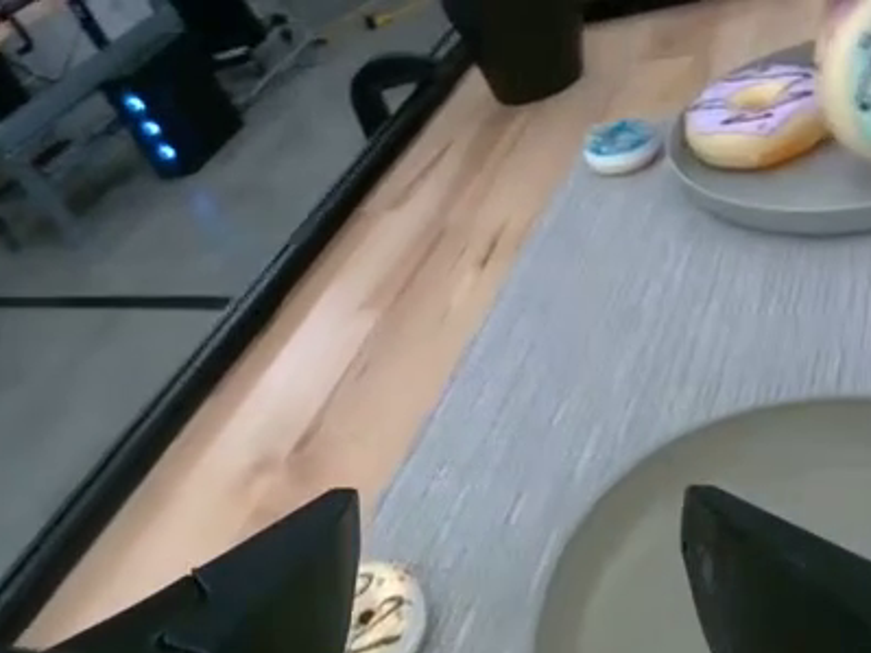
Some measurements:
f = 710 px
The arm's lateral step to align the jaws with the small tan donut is 4.3 cm left.
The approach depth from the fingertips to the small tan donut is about 13.3 cm.
